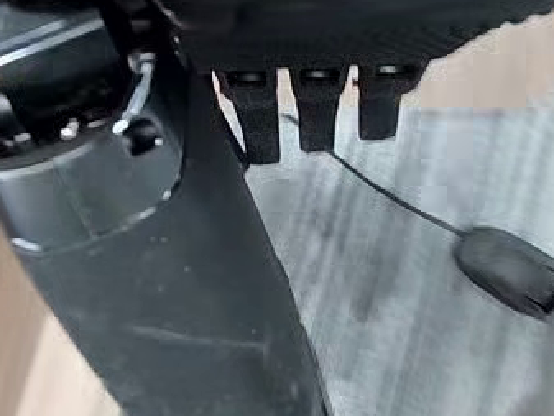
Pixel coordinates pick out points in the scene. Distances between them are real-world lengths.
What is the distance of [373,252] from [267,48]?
0.553 metres

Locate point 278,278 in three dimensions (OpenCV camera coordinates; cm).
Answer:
(0.0, 1.3, 8.8)

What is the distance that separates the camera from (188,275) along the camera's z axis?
70mm

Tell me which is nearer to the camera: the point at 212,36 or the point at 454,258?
the point at 212,36

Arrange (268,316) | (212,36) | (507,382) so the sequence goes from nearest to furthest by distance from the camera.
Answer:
(212,36) → (268,316) → (507,382)

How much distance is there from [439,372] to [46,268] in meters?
0.568

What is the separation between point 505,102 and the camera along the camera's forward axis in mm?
575

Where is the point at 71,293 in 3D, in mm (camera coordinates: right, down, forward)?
(-28, 12, 67)

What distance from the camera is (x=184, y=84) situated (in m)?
0.065

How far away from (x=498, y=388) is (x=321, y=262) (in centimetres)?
23.4

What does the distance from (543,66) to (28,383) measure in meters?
0.677

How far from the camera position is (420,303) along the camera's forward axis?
576mm

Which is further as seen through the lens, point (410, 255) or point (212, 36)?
point (410, 255)

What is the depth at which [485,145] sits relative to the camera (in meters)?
0.581

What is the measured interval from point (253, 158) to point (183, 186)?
0.068 metres

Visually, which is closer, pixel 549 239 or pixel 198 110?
pixel 198 110

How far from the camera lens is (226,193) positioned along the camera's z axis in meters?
0.073

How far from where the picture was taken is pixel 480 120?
587 mm

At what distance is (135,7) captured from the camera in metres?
0.058

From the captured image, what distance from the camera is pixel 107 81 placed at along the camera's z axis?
6.0cm

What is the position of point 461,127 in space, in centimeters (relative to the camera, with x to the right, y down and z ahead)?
(21.8, -9.6, 59.2)

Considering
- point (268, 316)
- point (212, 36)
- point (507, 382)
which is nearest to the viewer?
point (212, 36)
